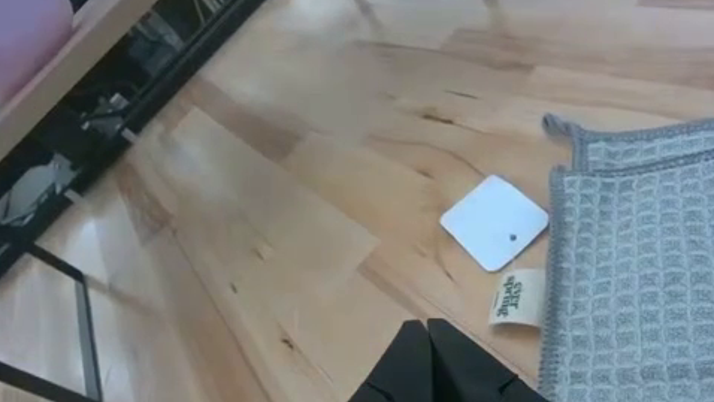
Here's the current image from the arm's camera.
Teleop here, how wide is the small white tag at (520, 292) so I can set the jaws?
0.8 in
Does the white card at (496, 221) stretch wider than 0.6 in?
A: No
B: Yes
B
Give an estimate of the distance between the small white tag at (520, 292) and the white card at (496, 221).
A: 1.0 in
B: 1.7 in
B
